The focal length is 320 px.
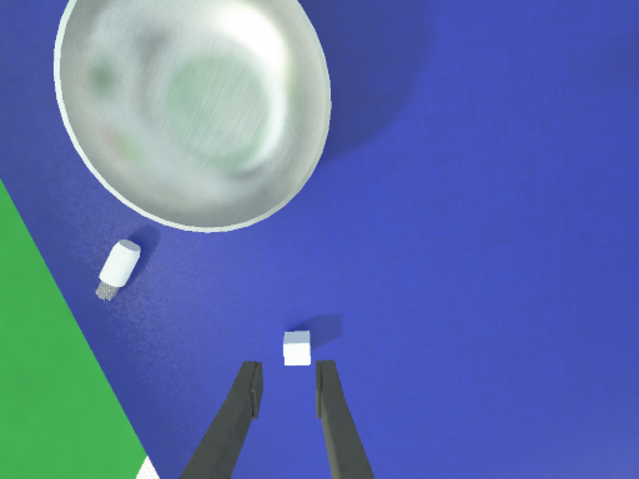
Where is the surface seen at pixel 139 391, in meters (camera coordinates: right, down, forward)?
(-0.159, 0.134, 0.285)

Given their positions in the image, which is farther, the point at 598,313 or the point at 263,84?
the point at 598,313

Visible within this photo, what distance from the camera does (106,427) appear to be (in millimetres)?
700

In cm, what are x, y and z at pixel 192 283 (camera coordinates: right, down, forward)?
(-10.0, 3.5, 25.6)

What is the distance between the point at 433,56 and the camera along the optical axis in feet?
0.695

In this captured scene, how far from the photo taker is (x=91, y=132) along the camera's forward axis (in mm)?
191

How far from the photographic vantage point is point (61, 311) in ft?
2.147

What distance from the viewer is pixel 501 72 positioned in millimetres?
216

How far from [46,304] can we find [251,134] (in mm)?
660

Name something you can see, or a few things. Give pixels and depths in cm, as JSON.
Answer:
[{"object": "plug", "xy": [117, 268], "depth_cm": 23.6}, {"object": "bowl", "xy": [195, 105], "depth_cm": 21.3}, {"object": "block", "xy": [297, 348], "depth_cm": 25.6}]

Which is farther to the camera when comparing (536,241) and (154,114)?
(536,241)

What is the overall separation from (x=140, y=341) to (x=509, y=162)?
32.2cm

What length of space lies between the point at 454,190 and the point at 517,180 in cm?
4.6

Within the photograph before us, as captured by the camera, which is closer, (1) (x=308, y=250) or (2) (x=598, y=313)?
(1) (x=308, y=250)

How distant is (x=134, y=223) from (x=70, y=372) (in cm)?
60.6

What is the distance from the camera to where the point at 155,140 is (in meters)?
0.216

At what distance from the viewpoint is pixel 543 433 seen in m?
0.315

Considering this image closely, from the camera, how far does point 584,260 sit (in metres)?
0.260
